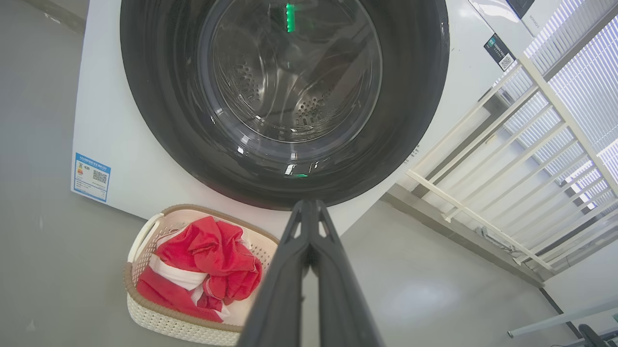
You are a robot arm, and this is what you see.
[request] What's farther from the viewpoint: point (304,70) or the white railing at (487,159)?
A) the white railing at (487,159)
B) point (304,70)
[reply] A) the white railing at (487,159)
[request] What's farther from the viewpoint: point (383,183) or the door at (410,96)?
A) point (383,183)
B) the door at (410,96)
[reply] A) point (383,183)
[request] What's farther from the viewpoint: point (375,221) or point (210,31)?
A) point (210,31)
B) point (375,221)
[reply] B) point (375,221)
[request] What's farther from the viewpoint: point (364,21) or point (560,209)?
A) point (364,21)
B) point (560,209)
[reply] B) point (560,209)
